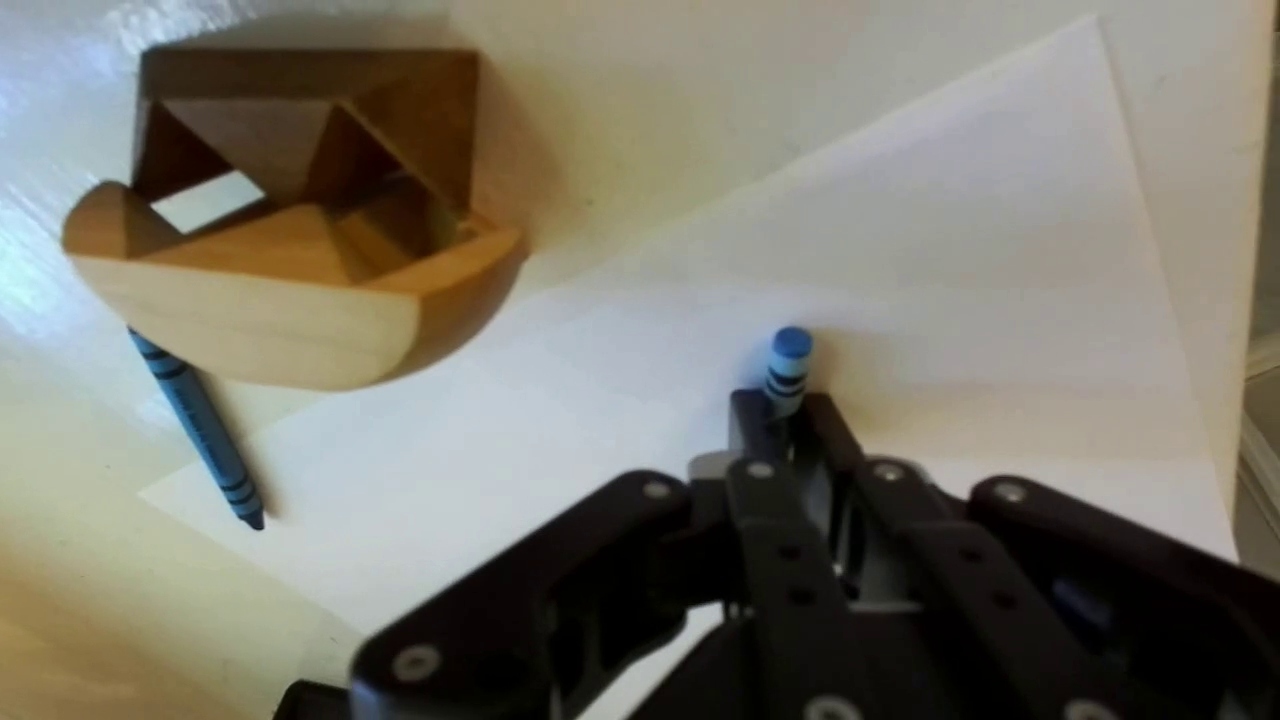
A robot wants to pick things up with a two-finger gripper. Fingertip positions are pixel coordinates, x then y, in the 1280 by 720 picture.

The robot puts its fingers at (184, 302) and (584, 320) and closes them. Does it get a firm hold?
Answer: No

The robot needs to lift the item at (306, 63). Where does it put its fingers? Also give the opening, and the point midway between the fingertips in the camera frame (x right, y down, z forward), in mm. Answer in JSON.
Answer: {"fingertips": [[93, 104], [551, 300]], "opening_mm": 84, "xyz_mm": [-56, -28, 133]}

